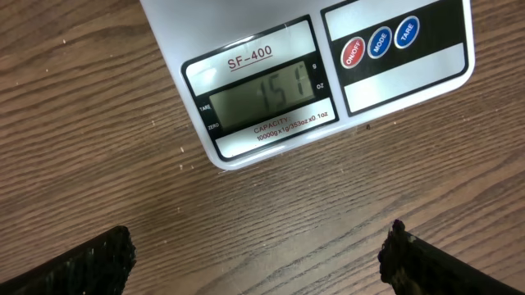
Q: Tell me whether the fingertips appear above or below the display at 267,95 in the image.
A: Below.
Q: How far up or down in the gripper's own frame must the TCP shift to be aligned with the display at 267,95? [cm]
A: Up by 3.6 centimeters.
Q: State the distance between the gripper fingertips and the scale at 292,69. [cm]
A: 8.5 centimeters.
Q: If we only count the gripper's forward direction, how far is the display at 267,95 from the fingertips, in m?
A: About 0.065 meters.
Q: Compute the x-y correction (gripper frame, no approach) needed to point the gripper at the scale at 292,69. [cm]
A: Right by 1.5 centimeters; up by 4.9 centimeters.
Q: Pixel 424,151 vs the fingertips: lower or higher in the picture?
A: Higher.
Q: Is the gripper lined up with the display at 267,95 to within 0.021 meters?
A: Nope
